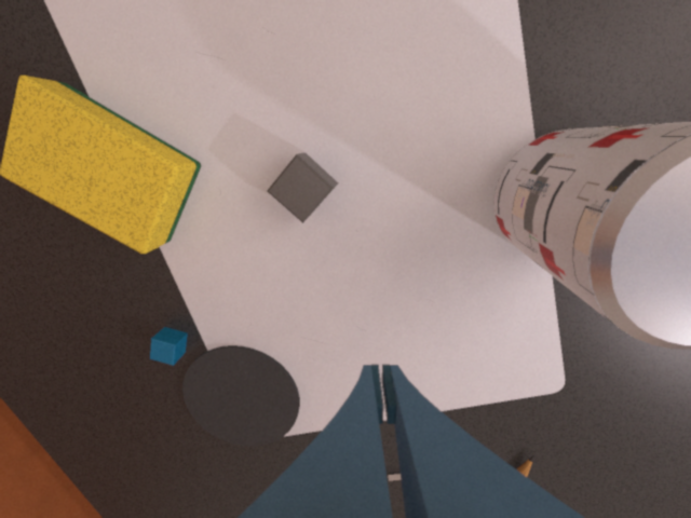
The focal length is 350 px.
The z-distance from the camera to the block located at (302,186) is 19.3 cm.
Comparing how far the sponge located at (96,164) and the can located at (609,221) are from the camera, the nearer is the can.
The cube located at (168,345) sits 24.8 cm from the camera.
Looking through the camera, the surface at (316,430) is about 28.3 cm away.
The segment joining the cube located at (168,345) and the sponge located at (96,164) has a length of 12.7 cm.
